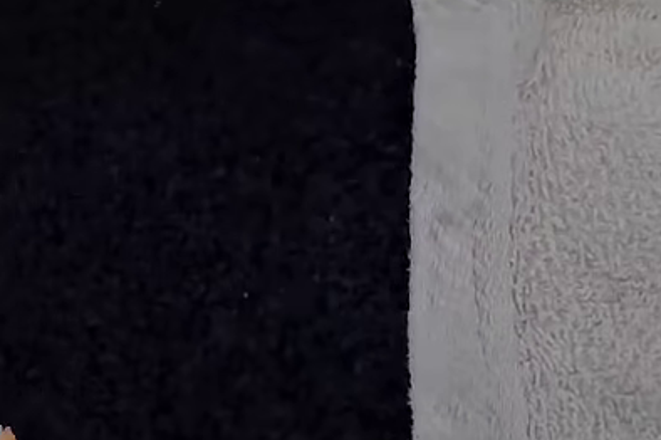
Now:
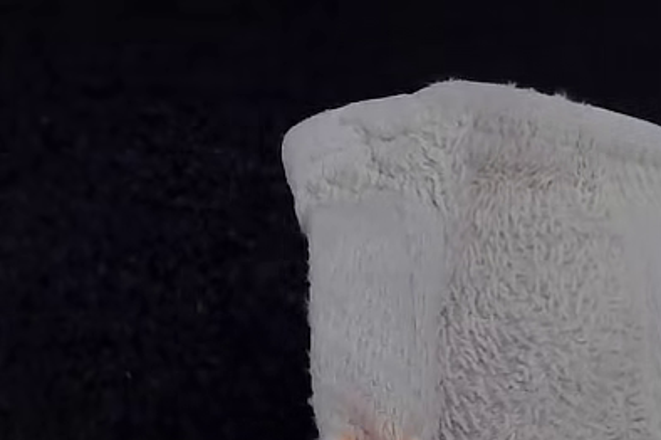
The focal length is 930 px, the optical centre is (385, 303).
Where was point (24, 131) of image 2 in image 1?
[132, 14]
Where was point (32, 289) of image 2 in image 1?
[135, 191]
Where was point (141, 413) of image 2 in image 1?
[258, 340]
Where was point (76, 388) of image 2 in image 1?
[181, 308]
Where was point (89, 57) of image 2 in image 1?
out of view
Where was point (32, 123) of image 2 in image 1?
[142, 5]
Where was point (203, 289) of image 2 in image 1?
[339, 198]
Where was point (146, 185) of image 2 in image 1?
[275, 77]
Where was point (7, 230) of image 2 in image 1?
[108, 123]
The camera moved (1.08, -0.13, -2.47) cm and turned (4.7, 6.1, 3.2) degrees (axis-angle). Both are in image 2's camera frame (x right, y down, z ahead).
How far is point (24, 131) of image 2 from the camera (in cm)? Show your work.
Match in image 1: (132, 14)
Lens distortion: too large to triangulate
Depth ≈ 18.9 cm
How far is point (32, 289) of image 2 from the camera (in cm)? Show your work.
Match in image 1: (135, 191)
Lens distortion: too large to triangulate
Depth ≈ 17.7 cm
